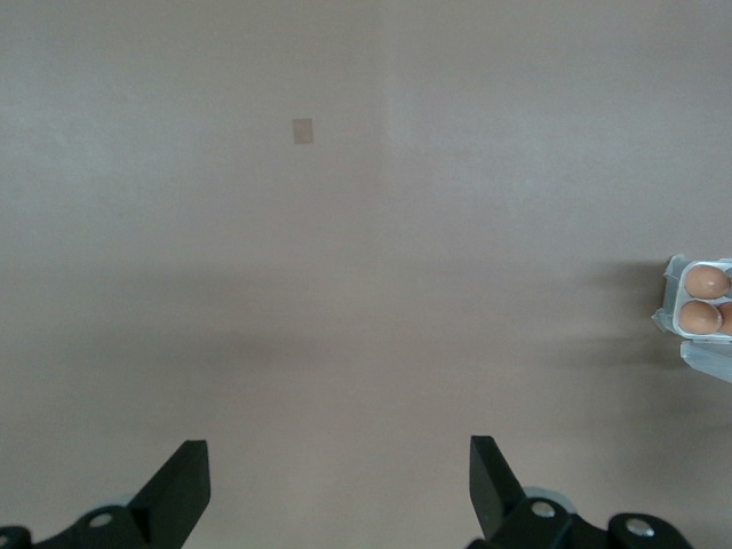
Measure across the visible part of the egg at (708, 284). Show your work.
Physical size: about 4.1 cm
Endpoints: (708, 265), (708, 299)
Size in the image = 299 - 265 = 34 px
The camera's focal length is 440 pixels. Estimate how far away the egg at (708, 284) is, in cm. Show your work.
Depth = focal length * physical size / size in the image = 440 * 4.1 / 34 = 53.1 cm
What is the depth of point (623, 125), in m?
0.55
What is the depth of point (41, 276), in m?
0.57
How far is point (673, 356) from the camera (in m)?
0.60
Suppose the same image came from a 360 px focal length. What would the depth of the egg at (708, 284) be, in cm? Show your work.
Depth = focal length * physical size / size in the image = 360 * 4.1 / 34 = 43.4 cm
